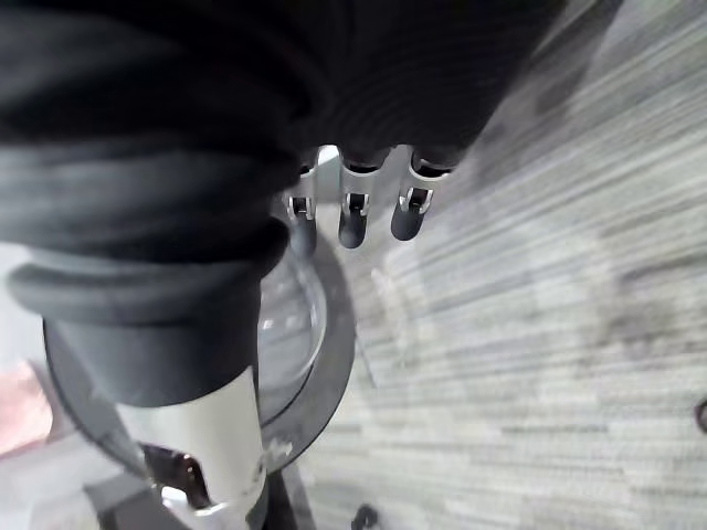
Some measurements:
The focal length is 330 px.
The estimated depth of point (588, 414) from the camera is 587 millimeters.
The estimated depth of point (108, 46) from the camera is 33 millimeters.
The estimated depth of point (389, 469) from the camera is 1052 millimeters.
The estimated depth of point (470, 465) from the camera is 806 millimeters.
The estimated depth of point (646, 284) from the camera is 486 millimeters.
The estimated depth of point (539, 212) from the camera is 565 millimeters.
